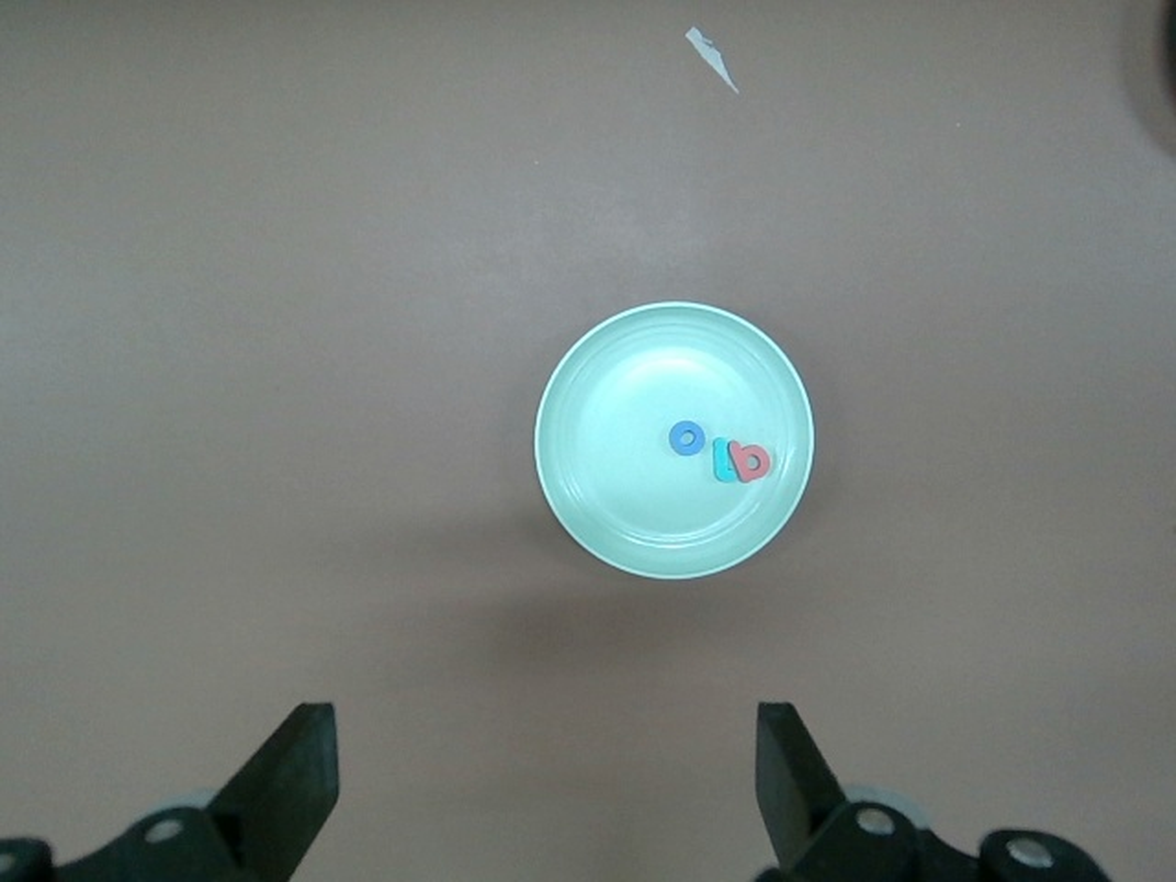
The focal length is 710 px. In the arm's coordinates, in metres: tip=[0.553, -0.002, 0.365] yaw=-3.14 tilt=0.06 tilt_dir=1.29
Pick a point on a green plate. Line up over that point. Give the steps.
Green plate: pixel (658, 509)
Going straight down, the gripper lands at: (588, 460)
Gap right in the image ~ 0.051 m
Gap up in the image ~ -0.038 m
Image right, in the arm's axes = (cos(yaw), sin(yaw)) = (cos(-3.14), sin(-3.14)) = (-1.000, -0.002)
Image up, in the arm's axes = (-sin(yaw), cos(yaw)) = (0.002, -1.000)
Move = gap right * image right + gap up * image up = 0.051 * (-1.000, -0.002) + (-0.038) * (0.002, -1.000) = (-0.051, 0.038) m
Target = tip + move = (0.553, -0.002) + (-0.051, 0.038) = (0.502, 0.036) m
Distance to move = sqrt((-0.051)**2 + 0.038**2) = 0.064 m
Lined up already (within 0.02 m)? 0.064 >= 0.02, so no
